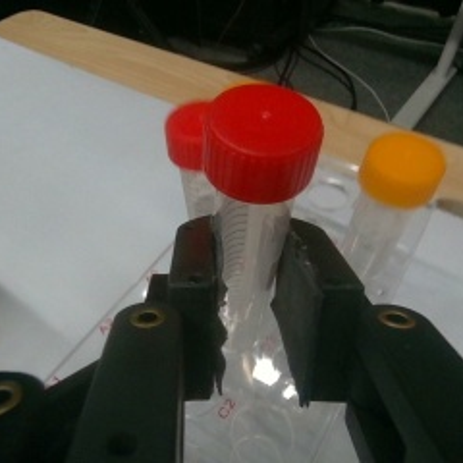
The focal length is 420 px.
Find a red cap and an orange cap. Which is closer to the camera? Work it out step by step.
Red cap: at (265, 124), depth ≈ 6.0 cm
Orange cap: at (404, 163), depth ≈ 11.1 cm
Compare the depths: 6.0 < 11.1
Answer: red cap
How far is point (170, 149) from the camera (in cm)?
11.9
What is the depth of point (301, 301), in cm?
7.7
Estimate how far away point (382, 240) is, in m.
0.133
